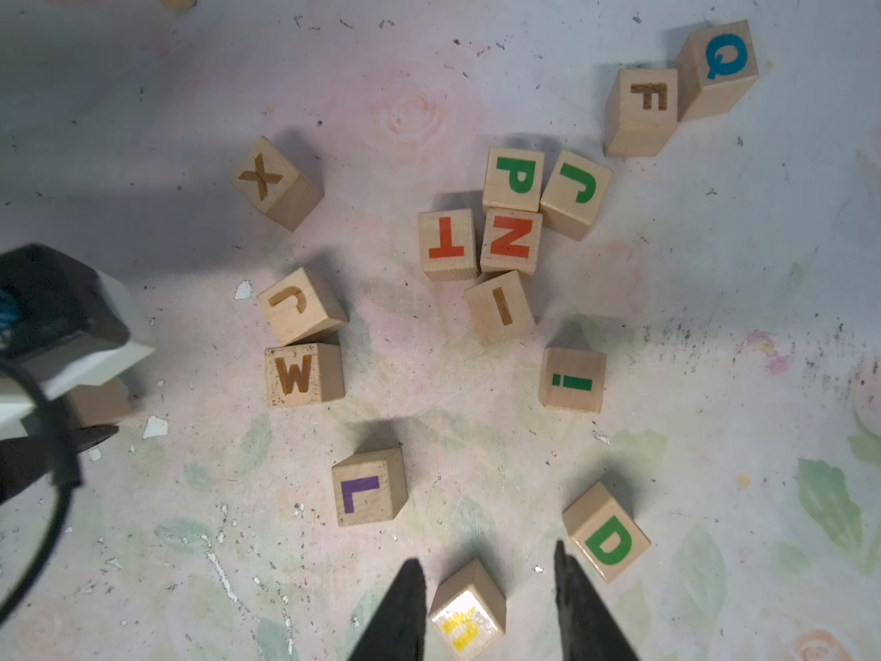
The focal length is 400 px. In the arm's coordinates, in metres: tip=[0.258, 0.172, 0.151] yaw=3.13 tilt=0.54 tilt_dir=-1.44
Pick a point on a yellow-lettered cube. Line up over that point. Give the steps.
Yellow-lettered cube: at (467, 613)
Going straight down, the gripper lands at: (500, 452)
Offset right in the image ≈ -0.015 m
Offset up in the image ≈ -0.071 m
Image right, in the arm's axes = (cos(yaw), sin(yaw)) = (cos(3.13), sin(3.13)) = (-1.000, 0.012)
Image up, in the arm's axes = (-sin(yaw), cos(yaw)) = (-0.012, -1.000)
Move = offset right × image right + offset up × image up = -0.015 × (-1.000, 0.012) + (-0.071) × (-0.012, -1.000) = (0.016, 0.071) m
New position = tip + move = (0.258, 0.172) + (0.016, 0.071) = (0.274, 0.243) m
Distance to move = √(0.016² + 0.071²) = 0.073 m
Lined up before the move (within 0.02 m)? 0.073 ≥ 0.02, so no
